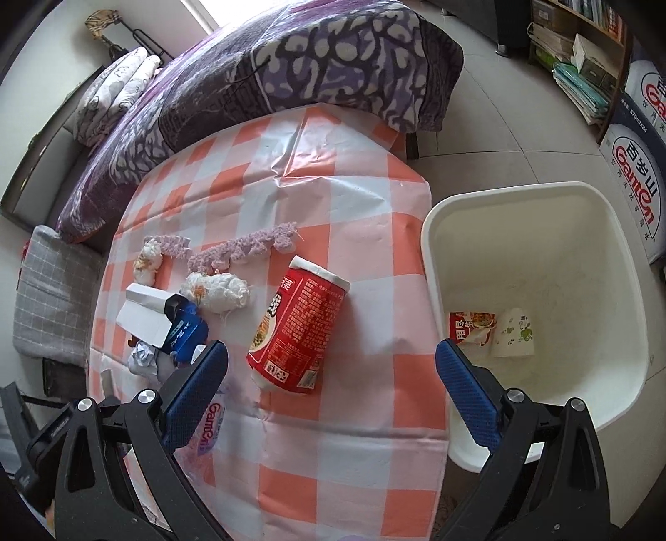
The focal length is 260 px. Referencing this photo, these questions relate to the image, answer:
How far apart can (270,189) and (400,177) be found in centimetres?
13.7

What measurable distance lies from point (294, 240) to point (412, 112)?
0.290m

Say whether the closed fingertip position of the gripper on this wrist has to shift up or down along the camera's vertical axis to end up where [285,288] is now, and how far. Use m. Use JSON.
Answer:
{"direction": "up", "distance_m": 0.024}

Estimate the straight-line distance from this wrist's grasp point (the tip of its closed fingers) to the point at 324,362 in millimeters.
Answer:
68

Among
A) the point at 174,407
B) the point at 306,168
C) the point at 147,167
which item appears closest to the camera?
the point at 174,407

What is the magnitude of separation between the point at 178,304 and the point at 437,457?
0.286 m

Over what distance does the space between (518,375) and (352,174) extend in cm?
38.7

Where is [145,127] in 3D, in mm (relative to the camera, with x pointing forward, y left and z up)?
(410, 440, 339)

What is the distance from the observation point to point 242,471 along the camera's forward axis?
6.85 inches

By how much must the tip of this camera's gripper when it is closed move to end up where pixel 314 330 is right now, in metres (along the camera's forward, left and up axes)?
(0.033, 0.013, -0.001)

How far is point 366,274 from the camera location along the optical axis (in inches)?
7.69

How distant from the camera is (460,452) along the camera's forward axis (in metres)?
0.131

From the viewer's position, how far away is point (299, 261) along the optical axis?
0.593 feet

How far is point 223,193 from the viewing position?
29.0 cm

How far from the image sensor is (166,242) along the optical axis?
0.998ft

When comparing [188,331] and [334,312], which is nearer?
[334,312]

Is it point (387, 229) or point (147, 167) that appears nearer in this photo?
point (387, 229)

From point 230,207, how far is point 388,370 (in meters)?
0.242

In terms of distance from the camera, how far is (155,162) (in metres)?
0.469

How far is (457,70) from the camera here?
1.002ft

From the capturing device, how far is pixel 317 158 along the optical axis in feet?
0.881

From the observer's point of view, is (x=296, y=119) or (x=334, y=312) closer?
(x=334, y=312)

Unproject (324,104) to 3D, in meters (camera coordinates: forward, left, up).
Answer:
(0.346, 0.013, 0.265)

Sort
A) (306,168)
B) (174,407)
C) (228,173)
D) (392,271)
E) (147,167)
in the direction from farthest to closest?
(147,167), (228,173), (306,168), (392,271), (174,407)

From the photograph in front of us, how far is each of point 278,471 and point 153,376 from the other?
0.157 metres

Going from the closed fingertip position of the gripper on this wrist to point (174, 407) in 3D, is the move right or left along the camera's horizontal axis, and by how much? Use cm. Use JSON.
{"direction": "left", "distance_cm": 5.3}

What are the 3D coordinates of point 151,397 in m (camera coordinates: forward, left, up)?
(0.062, 0.060, -0.042)
